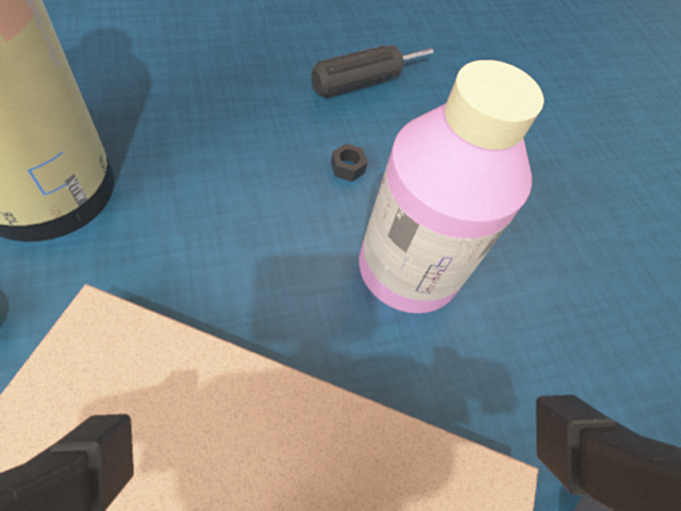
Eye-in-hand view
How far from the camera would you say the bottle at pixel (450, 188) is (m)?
About 0.174 metres
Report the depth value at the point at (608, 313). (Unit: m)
About 0.264 metres
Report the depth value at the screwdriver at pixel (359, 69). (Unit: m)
About 0.314 metres
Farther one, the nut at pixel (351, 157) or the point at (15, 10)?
The nut at pixel (351, 157)
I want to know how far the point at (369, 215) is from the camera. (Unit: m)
About 0.277 metres
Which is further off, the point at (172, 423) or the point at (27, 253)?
The point at (27, 253)
